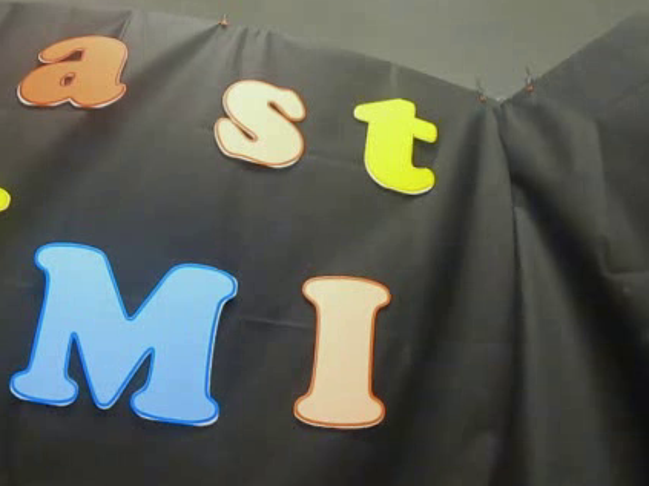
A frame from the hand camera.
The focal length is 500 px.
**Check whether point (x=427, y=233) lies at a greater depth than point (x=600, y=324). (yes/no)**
yes

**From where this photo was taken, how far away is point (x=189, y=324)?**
31.6 inches

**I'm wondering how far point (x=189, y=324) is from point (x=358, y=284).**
13.0 inches

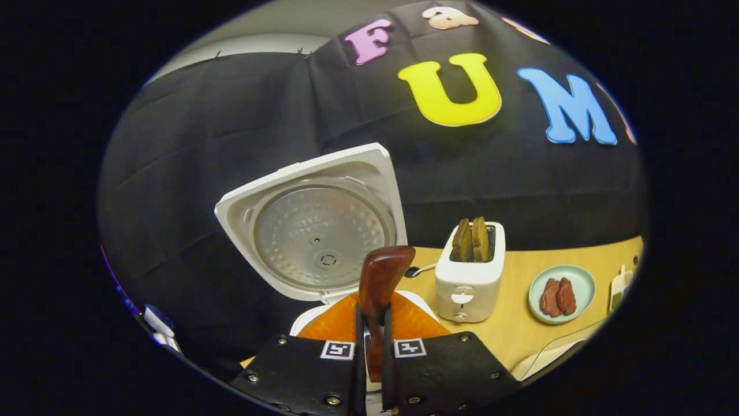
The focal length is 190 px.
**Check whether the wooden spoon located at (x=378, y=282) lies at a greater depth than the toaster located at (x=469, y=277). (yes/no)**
no

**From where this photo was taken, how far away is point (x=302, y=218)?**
9.0 inches

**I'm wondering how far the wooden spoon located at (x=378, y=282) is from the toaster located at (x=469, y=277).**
10.1 inches

